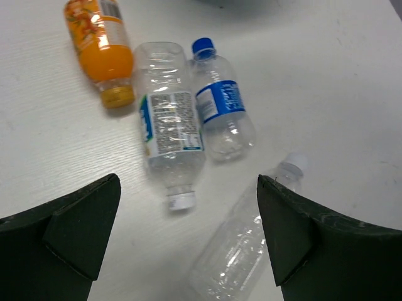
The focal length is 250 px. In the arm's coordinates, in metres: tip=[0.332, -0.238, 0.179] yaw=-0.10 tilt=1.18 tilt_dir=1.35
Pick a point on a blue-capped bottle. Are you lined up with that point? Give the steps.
Blue-capped bottle: pixel (220, 110)
Where the gripper would land, going straight down: (155, 201)
Gap right in the image ≈ 0.065 m
Gap up in the image ≈ 0.104 m
Image right, in the arm's axes = (cos(yaw), sin(yaw)) = (cos(-0.10), sin(-0.10)) = (0.995, -0.100)
Image up, in the arm's axes = (-sin(yaw), cos(yaw)) = (0.100, 0.995)
Move = gap right * image right + gap up * image up = 0.065 * (0.995, -0.100) + 0.104 * (0.100, 0.995) = (0.075, 0.097) m
Goal = tip + move = (0.332, -0.238) + (0.075, 0.097) = (0.407, -0.141) m
Distance to move = sqrt(0.075^2 + 0.097^2) = 0.123 m
Lined up (within 0.02 m)? 0.123 >= 0.02, so no
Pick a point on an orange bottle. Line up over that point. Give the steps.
Orange bottle: pixel (104, 50)
Where the gripper would land, going straight down: (155, 201)
Gap right in the image ≈ -0.072 m
Gap up in the image ≈ 0.156 m
Image right, in the arm's axes = (cos(yaw), sin(yaw)) = (cos(-0.10), sin(-0.10)) = (0.995, -0.100)
Image up, in the arm's axes = (-sin(yaw), cos(yaw)) = (0.100, 0.995)
Move = gap right * image right + gap up * image up = -0.072 * (0.995, -0.100) + 0.156 * (0.100, 0.995) = (-0.056, 0.162) m
Goal = tip + move = (0.332, -0.238) + (-0.056, 0.162) = (0.276, -0.076) m
Distance to move = sqrt((-0.056)^2 + 0.162^2) = 0.171 m
Already lined up (within 0.02 m)? 0.171 >= 0.02, so no
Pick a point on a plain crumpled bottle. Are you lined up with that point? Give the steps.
Plain crumpled bottle: pixel (242, 247)
Where the gripper would land, going straight down: (155, 201)
Gap right in the image ≈ 0.113 m
Gap up in the image ≈ -0.056 m
Image right, in the arm's axes = (cos(yaw), sin(yaw)) = (cos(-0.10), sin(-0.10)) = (0.995, -0.100)
Image up, in the arm's axes = (-sin(yaw), cos(yaw)) = (0.100, 0.995)
Move = gap right * image right + gap up * image up = 0.113 * (0.995, -0.100) + (-0.056) * (0.100, 0.995) = (0.107, -0.067) m
Goal = tip + move = (0.332, -0.238) + (0.107, -0.067) = (0.439, -0.305) m
Distance to move = sqrt(0.107^2 + (-0.067)^2) = 0.126 m
Lined up (within 0.02 m)? 0.126 >= 0.02, so no
